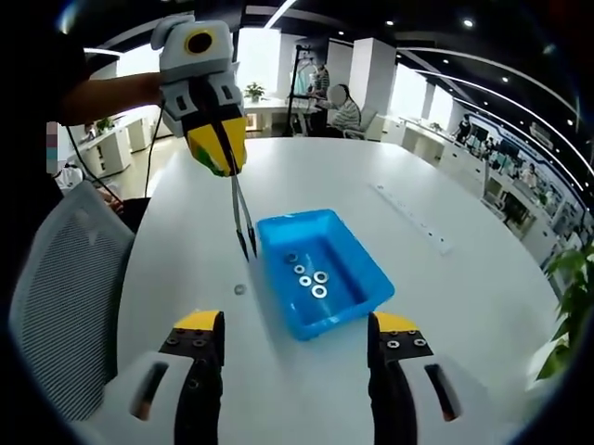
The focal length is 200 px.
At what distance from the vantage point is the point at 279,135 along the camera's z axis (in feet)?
8.80

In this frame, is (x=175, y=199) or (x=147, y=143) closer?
(x=175, y=199)

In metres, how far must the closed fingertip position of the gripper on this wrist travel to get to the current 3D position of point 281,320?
0.10

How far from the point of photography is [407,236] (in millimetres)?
356

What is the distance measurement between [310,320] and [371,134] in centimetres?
426.4

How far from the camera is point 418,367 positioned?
6.8 centimetres

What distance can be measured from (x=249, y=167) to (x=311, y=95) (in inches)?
64.41

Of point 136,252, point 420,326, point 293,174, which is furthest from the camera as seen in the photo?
point 293,174

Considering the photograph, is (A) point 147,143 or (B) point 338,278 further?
(A) point 147,143

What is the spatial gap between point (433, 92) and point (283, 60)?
4.10 metres

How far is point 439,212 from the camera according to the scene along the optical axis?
1.475 ft

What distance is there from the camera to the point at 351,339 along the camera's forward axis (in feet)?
0.65

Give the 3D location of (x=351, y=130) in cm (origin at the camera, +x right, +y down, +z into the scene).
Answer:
(61.7, -112.1, 201.8)

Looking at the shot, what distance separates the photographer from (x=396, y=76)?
10.215ft

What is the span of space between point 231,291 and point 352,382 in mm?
186

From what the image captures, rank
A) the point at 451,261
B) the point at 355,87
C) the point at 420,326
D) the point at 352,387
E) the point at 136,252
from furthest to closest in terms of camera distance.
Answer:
the point at 355,87, the point at 451,261, the point at 136,252, the point at 420,326, the point at 352,387

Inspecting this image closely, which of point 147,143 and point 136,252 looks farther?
point 147,143

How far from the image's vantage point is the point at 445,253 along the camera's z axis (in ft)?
1.07

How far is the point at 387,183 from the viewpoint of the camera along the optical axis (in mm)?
540

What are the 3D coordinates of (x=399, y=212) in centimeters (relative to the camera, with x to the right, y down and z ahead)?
(24.1, -3.4, 42.2)

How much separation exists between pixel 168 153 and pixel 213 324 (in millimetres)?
3503

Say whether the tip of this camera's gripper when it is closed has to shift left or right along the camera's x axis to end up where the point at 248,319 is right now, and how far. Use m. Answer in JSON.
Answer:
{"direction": "left", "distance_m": 0.063}

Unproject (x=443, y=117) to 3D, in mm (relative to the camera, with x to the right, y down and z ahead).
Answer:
(4006, -3031, 3654)

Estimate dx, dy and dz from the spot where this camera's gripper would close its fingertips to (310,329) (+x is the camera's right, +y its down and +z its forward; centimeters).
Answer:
(0.7, 3.1, 3.5)

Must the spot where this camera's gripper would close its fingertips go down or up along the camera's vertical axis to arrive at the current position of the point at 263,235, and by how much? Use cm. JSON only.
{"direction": "up", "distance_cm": 5.1}

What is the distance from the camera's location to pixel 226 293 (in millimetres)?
233

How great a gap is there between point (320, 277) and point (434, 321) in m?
0.19
